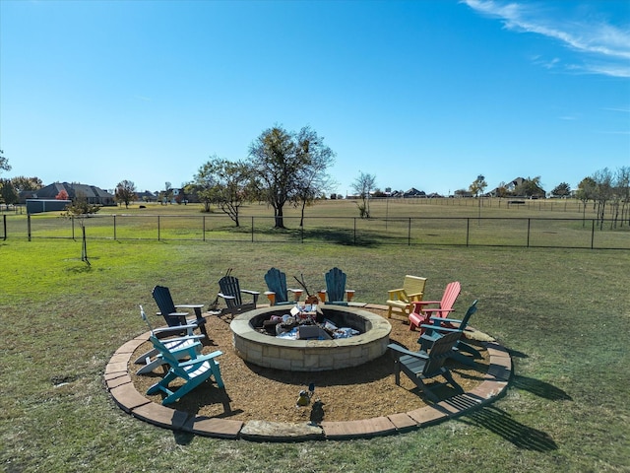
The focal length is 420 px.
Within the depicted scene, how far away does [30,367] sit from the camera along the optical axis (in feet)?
17.7

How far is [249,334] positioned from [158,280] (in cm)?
648

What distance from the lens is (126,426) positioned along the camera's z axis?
401cm

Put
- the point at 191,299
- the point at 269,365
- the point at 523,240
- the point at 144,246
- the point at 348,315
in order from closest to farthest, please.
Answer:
1. the point at 269,365
2. the point at 348,315
3. the point at 191,299
4. the point at 144,246
5. the point at 523,240

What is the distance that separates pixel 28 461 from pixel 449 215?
4575 centimetres

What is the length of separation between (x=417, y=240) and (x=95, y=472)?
65.6 ft

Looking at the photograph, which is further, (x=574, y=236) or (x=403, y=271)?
(x=574, y=236)

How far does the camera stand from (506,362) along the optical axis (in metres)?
5.54

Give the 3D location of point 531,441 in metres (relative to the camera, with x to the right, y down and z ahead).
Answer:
(1.94, 1.84, 3.77)

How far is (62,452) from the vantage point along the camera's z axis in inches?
140

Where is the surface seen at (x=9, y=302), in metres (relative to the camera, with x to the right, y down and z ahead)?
(-6.34, 1.36, 8.70)

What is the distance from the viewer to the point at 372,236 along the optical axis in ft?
82.0

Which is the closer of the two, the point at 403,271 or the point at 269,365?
the point at 269,365

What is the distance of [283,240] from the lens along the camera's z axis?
2134 centimetres

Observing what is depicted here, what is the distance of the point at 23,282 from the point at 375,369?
9720 millimetres

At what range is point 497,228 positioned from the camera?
1249 inches

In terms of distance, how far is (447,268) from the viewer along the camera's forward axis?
13.4 metres

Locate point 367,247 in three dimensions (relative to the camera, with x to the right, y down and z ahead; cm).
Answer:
(237, 51, 1889)

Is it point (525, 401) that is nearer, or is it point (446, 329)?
point (525, 401)

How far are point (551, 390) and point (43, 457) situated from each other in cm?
516

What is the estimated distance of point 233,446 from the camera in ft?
12.0

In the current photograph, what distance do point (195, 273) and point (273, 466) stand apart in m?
9.37

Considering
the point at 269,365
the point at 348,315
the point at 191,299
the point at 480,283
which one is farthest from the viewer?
the point at 480,283
